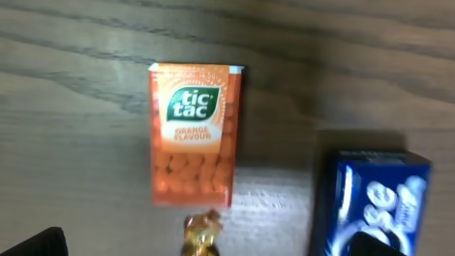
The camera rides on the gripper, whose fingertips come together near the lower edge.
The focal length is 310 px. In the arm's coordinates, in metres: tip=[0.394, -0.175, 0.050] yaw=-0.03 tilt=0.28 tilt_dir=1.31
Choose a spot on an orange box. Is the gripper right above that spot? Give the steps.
Orange box: at (195, 89)
Where the gripper would land: (200, 192)
Error right in the picture ~ -0.002 m
Error up in the picture ~ 0.047 m
Picture right, in the arm's axes = (cos(yaw), sin(yaw)) = (cos(-0.03), sin(-0.03)) = (1.000, -0.030)
Picture up, in the arm's axes = (-sin(yaw), cos(yaw)) = (0.030, 1.000)
Move = error right * picture right + error up * picture up = -0.002 * (1.000, -0.030) + 0.047 * (0.030, 1.000) = (-0.001, 0.047) m
Goal = tip + move = (0.394, -0.175) + (-0.001, 0.047) = (0.393, -0.128) m
Length of the move = sqrt((-0.001)**2 + 0.047**2) = 0.047 m
Lined up (within 0.02 m)? 0.047 >= 0.02, so no
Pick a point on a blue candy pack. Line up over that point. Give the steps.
Blue candy pack: at (374, 185)
Where the gripper would land: (200, 192)
Error right in the picture ~ 0.073 m
Error up in the picture ~ 0.008 m
Picture right, in the arm's axes = (cos(yaw), sin(yaw)) = (cos(-0.03), sin(-0.03)) = (1.000, -0.030)
Picture up, in the arm's axes = (-sin(yaw), cos(yaw)) = (0.030, 1.000)
Move = error right * picture right + error up * picture up = 0.073 * (1.000, -0.030) + 0.008 * (0.030, 1.000) = (0.073, 0.006) m
Goal = tip + move = (0.394, -0.175) + (0.073, 0.006) = (0.467, -0.169) m
Length of the move = sqrt(0.073**2 + 0.006**2) = 0.073 m
Lined up before the move (within 0.02 m)? 0.073 >= 0.02, so no
